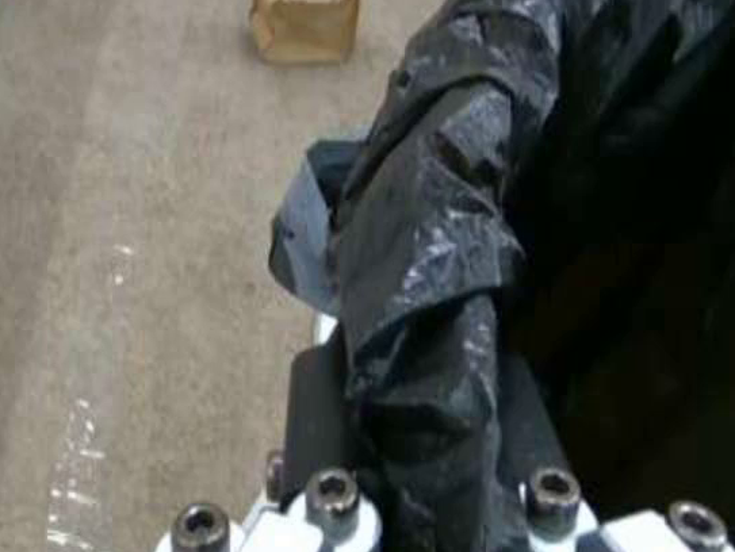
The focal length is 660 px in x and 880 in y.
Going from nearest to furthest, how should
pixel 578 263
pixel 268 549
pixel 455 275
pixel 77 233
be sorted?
pixel 268 549 < pixel 455 275 < pixel 578 263 < pixel 77 233

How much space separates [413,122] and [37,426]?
51.3 cm

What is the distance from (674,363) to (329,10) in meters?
0.770

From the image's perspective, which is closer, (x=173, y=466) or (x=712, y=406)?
(x=712, y=406)

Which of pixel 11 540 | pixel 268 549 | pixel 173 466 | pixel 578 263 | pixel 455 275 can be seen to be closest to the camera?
pixel 268 549

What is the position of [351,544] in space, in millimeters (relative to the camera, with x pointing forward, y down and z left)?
(94, 29, 2)

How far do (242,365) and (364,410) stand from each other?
1.748ft

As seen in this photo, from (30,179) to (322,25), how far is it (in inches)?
16.20

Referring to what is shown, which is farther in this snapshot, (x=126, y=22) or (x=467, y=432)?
(x=126, y=22)

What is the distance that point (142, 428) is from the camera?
1.833 feet

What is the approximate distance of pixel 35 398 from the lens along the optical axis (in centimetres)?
55.2

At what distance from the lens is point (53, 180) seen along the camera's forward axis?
70.7cm

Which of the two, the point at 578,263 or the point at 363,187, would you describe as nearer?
the point at 363,187

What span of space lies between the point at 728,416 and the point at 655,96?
85 mm

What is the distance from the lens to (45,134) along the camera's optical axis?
74.4 cm

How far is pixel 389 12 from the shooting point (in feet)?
3.605

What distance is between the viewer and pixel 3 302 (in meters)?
0.601

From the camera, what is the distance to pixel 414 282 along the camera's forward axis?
0.103 metres

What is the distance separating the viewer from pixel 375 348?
104mm

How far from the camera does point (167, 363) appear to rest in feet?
1.981

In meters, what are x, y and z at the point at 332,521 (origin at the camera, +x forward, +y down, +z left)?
(0.094, 0.027, 0.005)

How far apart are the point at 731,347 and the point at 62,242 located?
62.0 centimetres

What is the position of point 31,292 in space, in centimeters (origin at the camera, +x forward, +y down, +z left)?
(61.5, 1.2, 31.8)
